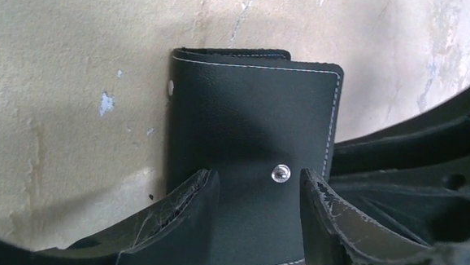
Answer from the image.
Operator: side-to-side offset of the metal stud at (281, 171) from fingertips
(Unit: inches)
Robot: 0.4 inches to the right
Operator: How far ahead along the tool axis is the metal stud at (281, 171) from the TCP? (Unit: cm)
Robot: 1.1 centimeters
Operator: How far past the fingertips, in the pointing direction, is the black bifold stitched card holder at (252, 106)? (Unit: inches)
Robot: 1.0 inches
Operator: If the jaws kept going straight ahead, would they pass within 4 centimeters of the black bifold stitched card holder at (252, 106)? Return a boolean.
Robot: true
